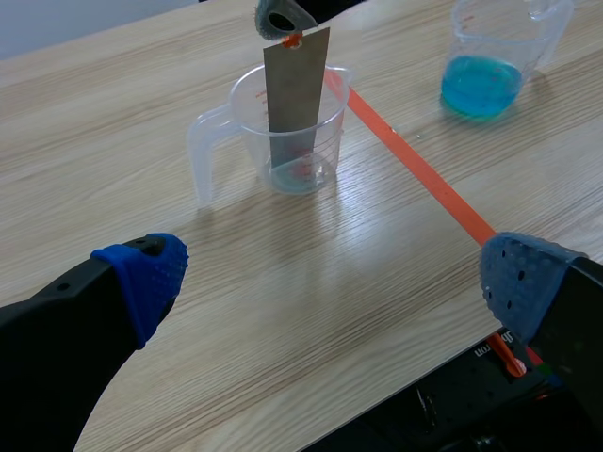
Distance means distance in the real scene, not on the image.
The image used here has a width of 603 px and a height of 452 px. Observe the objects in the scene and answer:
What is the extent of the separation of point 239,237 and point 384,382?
0.537ft

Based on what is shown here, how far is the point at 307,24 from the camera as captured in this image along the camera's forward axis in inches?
6.79

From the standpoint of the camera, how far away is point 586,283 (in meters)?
0.074

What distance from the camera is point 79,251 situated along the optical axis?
0.325m

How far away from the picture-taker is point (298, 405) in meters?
0.246

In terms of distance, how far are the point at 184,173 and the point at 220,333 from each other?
0.568ft

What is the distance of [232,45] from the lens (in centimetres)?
49.1

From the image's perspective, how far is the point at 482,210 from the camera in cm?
32.0

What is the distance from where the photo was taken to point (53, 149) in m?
0.401

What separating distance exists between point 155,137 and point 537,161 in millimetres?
388

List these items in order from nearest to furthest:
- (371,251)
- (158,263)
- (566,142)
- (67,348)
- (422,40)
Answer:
(67,348)
(158,263)
(371,251)
(566,142)
(422,40)

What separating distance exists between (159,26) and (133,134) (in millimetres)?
226

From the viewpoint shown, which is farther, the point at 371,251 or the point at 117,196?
the point at 117,196

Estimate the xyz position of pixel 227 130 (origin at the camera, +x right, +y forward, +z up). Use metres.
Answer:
(-0.059, 0.286, 0.080)

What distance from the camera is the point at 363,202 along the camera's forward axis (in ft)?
1.091

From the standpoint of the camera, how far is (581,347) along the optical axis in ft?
0.252

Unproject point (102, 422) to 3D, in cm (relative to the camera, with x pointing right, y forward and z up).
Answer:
(-13.6, 24.7, -12.8)

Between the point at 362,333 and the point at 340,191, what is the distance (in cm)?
13.3

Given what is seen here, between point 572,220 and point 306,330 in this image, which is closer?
point 306,330

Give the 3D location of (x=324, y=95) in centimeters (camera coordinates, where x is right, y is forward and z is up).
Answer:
(1.7, 31.4, 11.7)

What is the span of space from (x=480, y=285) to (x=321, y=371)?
0.448 feet

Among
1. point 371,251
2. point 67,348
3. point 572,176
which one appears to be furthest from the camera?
point 572,176
